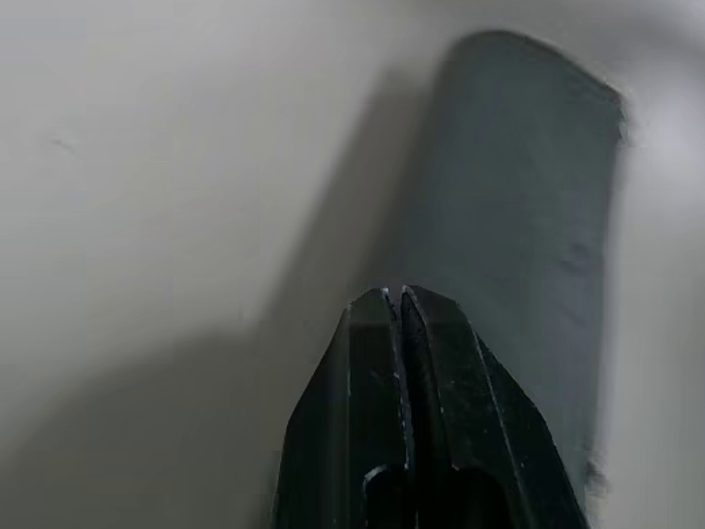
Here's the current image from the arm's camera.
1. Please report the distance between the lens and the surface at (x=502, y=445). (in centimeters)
The range from the camera to the surface at (x=502, y=445) is 6.1 centimeters.
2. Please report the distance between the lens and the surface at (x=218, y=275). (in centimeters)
The range from the camera to the surface at (x=218, y=275) is 12.7 centimeters.
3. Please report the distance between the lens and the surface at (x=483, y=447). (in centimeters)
The range from the camera to the surface at (x=483, y=447) is 6.0 centimeters.
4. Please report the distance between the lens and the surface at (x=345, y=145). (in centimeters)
The range from the camera to the surface at (x=345, y=145) is 15.6 centimeters.
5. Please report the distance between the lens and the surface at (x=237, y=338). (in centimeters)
The range from the camera to the surface at (x=237, y=338) is 12.2 centimeters.
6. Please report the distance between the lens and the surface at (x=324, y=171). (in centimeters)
The range from the camera to the surface at (x=324, y=171) is 15.0 centimeters.
